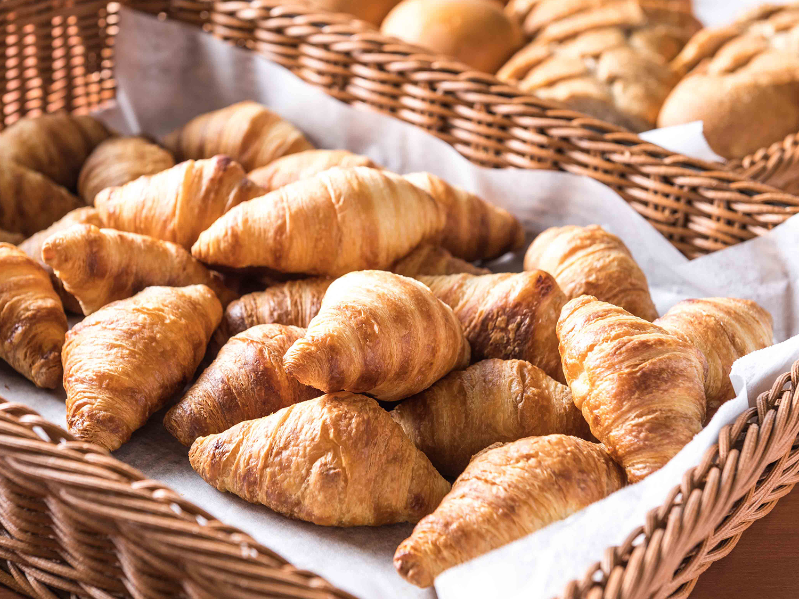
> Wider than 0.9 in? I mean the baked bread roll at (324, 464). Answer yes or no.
yes
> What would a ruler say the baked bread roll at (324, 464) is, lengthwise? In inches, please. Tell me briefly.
Around 3.9 in long.
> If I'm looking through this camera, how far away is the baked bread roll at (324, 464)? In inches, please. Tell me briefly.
19.2 in from the camera.
